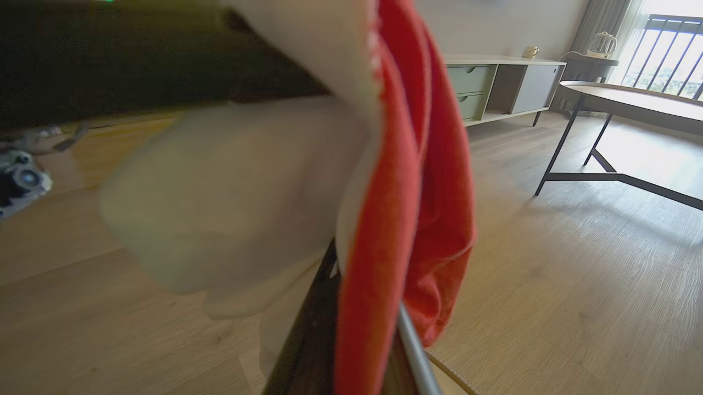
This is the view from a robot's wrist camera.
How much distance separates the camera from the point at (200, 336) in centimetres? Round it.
62
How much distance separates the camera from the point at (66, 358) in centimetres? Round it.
56
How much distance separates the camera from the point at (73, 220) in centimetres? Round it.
97
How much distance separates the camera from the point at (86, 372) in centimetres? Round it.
54
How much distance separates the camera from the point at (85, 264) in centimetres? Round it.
79
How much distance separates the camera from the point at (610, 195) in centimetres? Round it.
129
